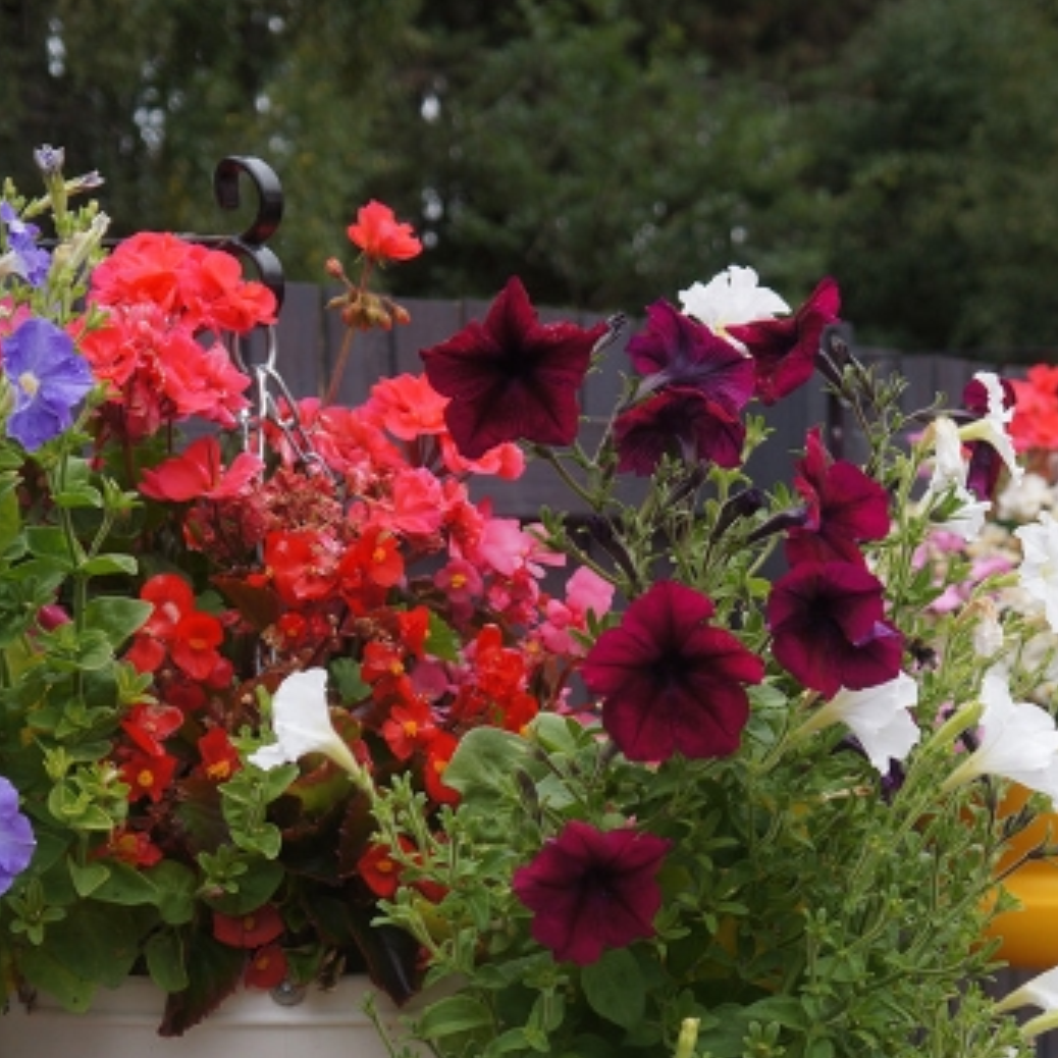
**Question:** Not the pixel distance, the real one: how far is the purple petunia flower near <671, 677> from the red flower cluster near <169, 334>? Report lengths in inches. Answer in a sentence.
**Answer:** The real-world distance between the purple petunia flower near <671, 677> and the red flower cluster near <169, 334> is approximately 14.5 inches.

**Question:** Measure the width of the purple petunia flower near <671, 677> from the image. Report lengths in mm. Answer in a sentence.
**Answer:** The estimated width of the purple petunia flower near <671, 677> is 80 millimetres.

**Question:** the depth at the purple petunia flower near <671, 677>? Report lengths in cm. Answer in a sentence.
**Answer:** The distance from the camera to the purple petunia flower near <671, 677> is 179.1 centimetres.

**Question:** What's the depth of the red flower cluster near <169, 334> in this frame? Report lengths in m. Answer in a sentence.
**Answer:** The red flower cluster near <169, 334> has a depth from the camera of 1.937 metres.

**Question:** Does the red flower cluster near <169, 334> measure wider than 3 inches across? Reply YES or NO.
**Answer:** YES.

